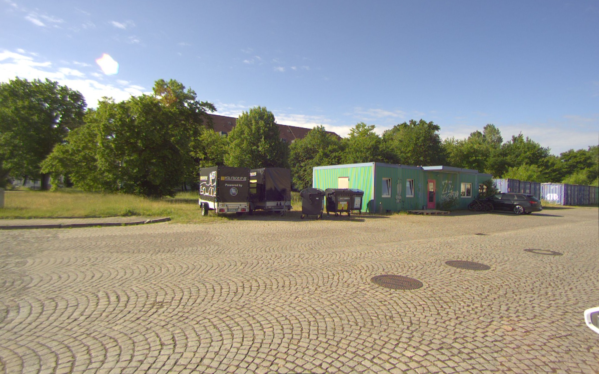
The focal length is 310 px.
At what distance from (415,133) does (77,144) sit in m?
49.4

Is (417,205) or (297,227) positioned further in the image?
(417,205)

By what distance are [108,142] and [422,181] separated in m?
26.8

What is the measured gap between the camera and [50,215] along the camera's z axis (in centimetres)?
1269

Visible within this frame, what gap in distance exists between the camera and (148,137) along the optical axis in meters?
27.7

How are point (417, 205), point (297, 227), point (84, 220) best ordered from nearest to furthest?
point (297, 227) < point (84, 220) < point (417, 205)

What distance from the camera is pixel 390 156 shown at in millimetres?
45724

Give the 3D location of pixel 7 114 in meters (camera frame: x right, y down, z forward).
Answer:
(-41.33, -10.12, 43.06)

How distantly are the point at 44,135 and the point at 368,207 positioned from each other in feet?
175

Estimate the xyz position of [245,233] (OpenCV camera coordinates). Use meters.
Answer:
(-1.73, 1.32, 9.44)

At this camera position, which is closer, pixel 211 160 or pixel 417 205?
pixel 417 205

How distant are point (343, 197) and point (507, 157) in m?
68.0

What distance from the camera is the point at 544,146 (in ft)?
250

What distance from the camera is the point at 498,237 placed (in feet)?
31.2

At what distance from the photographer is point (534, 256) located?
6.85 m

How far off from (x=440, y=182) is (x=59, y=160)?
3225 cm

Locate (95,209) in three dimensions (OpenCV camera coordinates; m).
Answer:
(-9.12, 0.88, 13.56)

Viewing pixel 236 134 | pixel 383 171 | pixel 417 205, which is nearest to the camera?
pixel 383 171

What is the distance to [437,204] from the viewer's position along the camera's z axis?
22.6 meters

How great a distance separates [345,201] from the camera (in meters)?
16.4

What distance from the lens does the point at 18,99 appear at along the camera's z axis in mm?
44130

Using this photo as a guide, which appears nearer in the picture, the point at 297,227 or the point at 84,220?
the point at 297,227

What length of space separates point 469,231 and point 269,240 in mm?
8129
